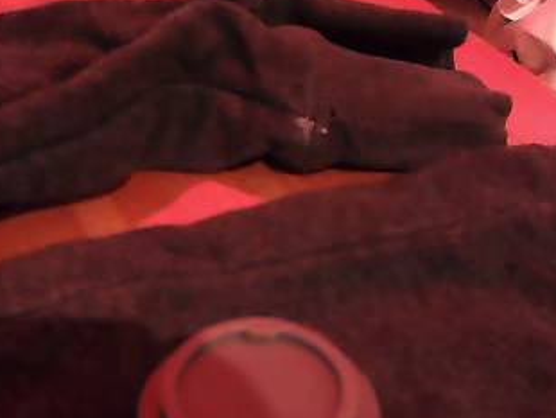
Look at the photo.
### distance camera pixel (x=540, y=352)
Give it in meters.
0.183 m from the camera.

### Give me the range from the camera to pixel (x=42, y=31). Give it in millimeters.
Estimated at 236 mm.

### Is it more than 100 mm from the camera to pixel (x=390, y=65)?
Yes

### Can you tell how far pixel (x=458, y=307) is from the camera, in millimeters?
Approximately 192 mm.

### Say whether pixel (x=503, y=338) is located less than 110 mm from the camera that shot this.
No

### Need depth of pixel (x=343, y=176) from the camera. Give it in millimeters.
Around 234 mm.

